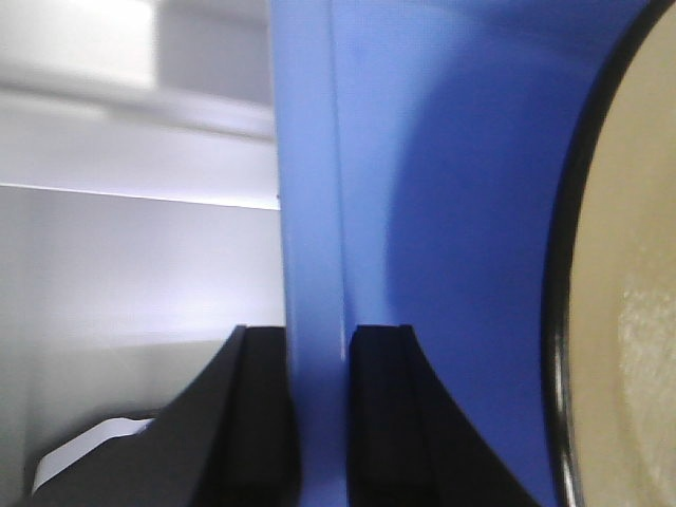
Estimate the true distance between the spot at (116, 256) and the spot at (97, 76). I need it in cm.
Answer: About 76.0 cm.
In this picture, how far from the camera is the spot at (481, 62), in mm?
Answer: About 176 mm.
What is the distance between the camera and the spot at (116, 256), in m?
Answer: About 0.889 m.
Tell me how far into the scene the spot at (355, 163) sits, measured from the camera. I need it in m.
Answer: About 0.152 m.
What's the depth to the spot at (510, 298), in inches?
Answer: About 6.7 in.
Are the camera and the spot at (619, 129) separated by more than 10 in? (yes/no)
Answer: No.
